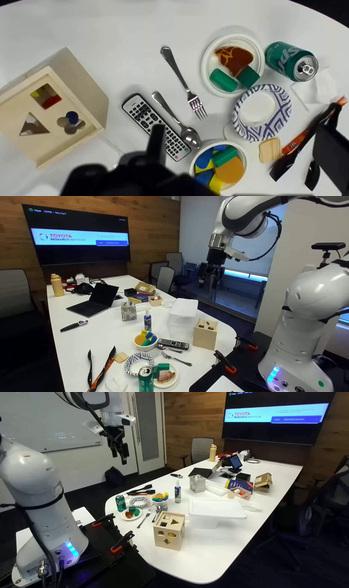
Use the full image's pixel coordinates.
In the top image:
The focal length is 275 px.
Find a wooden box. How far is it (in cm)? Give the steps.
Position in the image: (51, 114)
Edge pixels: (8, 138), (94, 80)
Apparent size = √((94 - 8)² + (138 - 80)²) = 104 px
Real size ≈ 18.2 cm
Depth = focal length · real size / apparent size = 275 · 18.2 / 104 = 48.1 cm
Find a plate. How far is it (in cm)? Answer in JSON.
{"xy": [206, 65], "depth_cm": 61.4}
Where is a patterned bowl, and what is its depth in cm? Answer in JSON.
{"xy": [279, 97], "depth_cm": 68.5}
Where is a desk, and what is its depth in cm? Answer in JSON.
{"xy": [106, 31], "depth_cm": 55.0}
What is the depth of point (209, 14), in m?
0.58
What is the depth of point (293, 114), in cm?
73.1
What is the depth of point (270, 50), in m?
0.63
